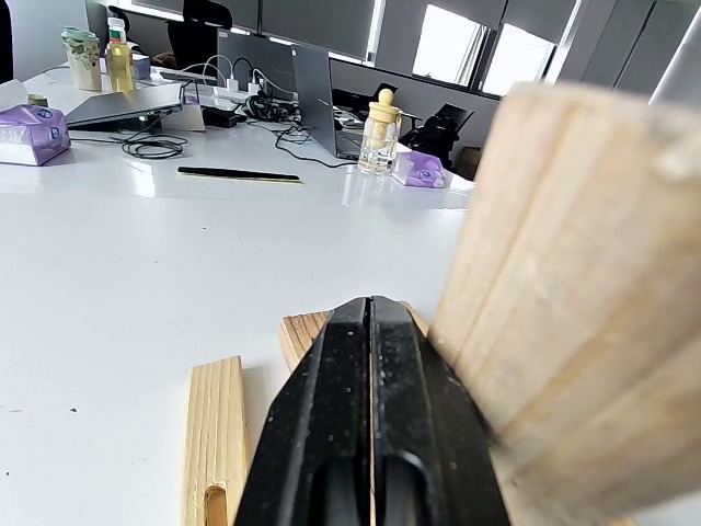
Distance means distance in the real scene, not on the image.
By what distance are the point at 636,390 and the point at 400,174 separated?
2.774ft

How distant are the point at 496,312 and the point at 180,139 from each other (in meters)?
0.867

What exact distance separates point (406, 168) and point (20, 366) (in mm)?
769

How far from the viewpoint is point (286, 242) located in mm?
459

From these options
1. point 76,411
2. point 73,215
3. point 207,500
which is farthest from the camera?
point 73,215

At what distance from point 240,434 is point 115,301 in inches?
7.61

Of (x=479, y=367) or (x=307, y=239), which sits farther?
(x=307, y=239)

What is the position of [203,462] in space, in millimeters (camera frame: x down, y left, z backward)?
(99, 89, -185)

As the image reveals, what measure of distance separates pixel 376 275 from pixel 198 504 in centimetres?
31.5

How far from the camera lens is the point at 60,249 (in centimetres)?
34.5

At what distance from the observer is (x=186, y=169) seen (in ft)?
1.997

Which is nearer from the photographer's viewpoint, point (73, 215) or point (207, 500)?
point (207, 500)

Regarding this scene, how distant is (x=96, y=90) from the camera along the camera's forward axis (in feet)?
3.113

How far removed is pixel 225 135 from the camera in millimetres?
860

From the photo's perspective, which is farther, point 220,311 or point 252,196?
point 252,196

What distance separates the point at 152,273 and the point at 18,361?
0.433 feet

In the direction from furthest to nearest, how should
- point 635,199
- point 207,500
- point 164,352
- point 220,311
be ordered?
point 220,311 > point 164,352 > point 207,500 > point 635,199

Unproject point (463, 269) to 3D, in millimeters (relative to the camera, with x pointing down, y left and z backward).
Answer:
(-3, -20, -67)

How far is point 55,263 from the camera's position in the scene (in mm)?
325

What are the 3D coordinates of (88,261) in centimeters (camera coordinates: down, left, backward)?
(-2.4, 27.9, -33.9)

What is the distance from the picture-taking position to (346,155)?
3.037 ft

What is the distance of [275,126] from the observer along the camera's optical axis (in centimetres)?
106.2

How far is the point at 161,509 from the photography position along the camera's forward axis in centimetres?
17.9
